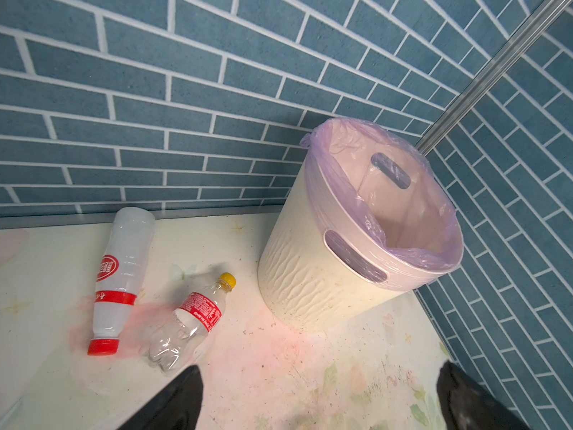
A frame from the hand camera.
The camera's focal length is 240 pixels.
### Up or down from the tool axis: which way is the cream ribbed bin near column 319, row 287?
down

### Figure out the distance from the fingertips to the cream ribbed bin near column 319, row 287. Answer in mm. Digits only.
255

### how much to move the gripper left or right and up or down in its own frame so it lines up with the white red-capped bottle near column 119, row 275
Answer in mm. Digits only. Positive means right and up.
-291, -124

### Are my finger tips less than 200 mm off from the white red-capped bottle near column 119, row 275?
nope

